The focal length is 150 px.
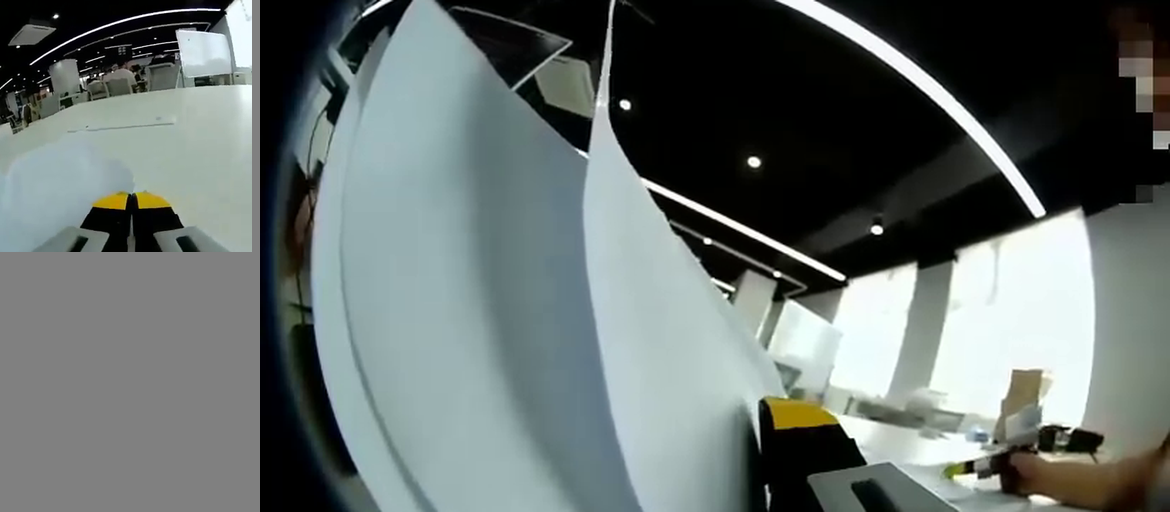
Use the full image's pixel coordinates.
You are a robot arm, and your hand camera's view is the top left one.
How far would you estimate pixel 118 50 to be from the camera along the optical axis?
8.842ft

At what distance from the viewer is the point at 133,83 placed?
7.364 ft

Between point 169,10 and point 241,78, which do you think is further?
point 169,10

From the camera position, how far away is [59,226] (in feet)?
0.331

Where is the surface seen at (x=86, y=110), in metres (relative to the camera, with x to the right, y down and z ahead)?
(-0.197, -0.078, 0.696)

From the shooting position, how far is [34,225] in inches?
4.05

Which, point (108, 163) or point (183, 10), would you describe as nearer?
point (108, 163)

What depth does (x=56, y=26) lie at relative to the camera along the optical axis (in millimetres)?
2559

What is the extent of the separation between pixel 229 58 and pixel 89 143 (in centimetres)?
223.5

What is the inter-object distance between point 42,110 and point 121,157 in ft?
8.724

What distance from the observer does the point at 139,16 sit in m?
3.109

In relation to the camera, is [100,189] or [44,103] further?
[44,103]

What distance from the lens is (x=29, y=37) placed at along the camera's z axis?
7.570ft

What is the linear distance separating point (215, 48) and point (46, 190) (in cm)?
215.4

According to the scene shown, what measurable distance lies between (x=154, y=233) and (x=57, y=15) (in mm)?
3428

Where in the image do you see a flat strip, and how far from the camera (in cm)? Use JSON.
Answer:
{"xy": [121, 125], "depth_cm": 35.4}

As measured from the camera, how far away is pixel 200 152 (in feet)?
0.580

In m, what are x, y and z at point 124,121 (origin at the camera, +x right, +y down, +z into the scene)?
(-0.004, -0.011, 0.377)
